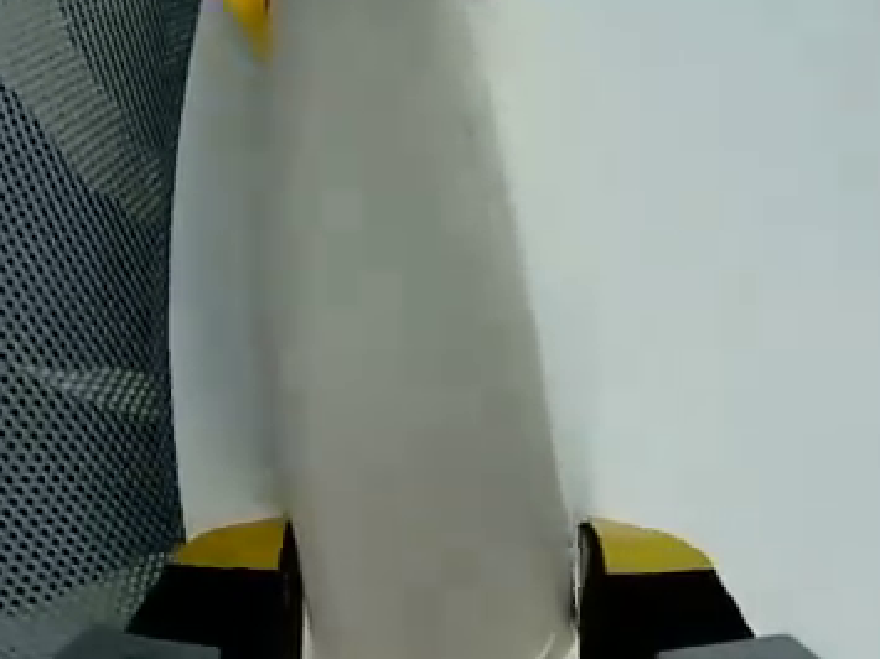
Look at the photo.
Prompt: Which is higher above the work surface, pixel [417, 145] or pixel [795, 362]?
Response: Pixel [417, 145].

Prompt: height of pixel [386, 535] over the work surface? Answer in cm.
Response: 3 cm.

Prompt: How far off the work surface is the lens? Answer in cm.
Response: 13 cm.

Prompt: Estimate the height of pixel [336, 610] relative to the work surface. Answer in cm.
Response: 3 cm.

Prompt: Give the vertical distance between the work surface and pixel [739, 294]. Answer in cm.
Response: 0 cm.

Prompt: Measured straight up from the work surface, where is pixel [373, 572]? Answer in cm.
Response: 3 cm.

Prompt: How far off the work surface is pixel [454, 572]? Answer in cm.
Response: 3 cm.

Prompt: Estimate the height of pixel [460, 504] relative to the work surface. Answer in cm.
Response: 3 cm.

